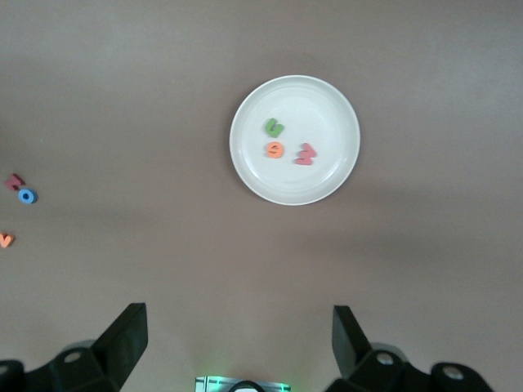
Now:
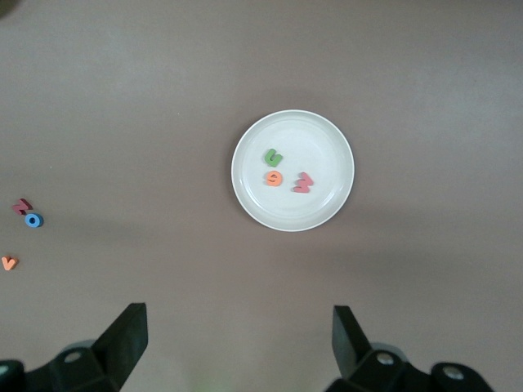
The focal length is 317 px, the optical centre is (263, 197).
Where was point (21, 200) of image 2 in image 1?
[13, 175]
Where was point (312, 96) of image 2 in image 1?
[315, 61]
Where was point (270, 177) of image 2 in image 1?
[270, 148]
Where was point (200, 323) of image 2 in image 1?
[201, 300]
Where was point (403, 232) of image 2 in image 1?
[410, 205]
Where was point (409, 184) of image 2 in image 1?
[418, 155]
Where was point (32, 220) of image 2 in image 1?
[25, 196]
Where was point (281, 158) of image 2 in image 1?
[282, 128]
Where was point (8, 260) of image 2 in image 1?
[4, 236]
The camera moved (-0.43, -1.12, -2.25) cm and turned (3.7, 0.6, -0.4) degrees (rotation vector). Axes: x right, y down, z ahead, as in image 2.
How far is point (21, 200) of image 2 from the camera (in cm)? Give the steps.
Same point in image 1: (13, 175)
Lens distortion: small
Without the rotation = (13, 175) rotated by (-3.7, -0.6, 0.4) degrees = (8, 194)
Disparity in x = 8 - 21 = -13 px
Pixels from centre = 8 - 263 = -255 px
Depth = (focal length · move right - pixels from centre · move ahead) / disparity = (317 · (-0.43) - (-255) · (-2.25)) / (-13) = (-136.31 - 573.75) / (-13) = -710.06 / (-13) = 54.6 cm
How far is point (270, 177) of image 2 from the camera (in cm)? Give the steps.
Same point in image 1: (270, 148)
Lens distortion: small
Without the rotation = (270, 148) rotated by (-3.7, -0.6, 0.4) degrees = (267, 169)
Disparity in y = 169 - 177 = -8 px, too small to triangulate
Depth ≈ 52.8 cm
